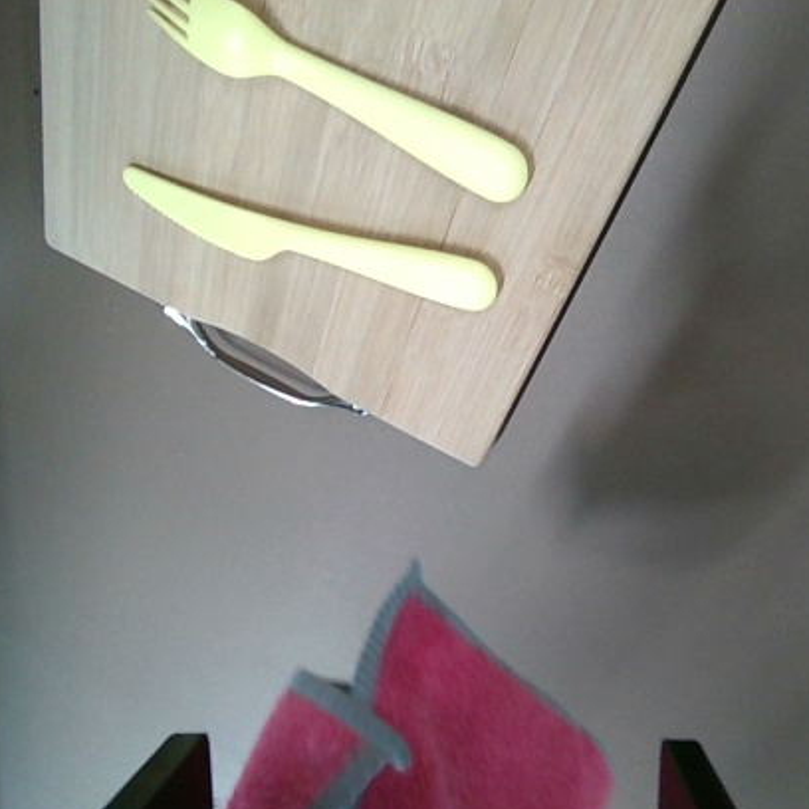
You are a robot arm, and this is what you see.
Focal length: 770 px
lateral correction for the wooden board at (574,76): right
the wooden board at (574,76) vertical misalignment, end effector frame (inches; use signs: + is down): -7.3
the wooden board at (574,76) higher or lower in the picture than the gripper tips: higher
